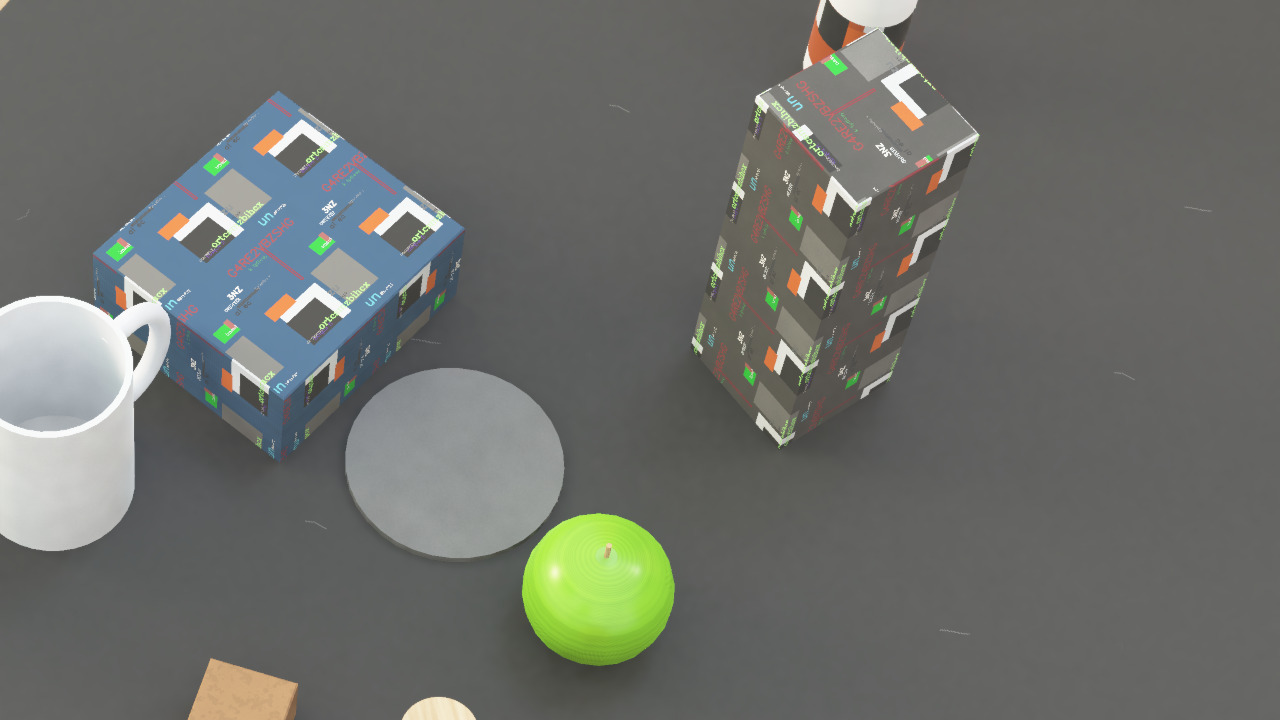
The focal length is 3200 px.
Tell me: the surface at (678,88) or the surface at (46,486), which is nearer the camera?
The surface at (46,486).
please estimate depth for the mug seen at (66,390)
4.9 feet.
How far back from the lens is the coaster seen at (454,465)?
5.0 feet.
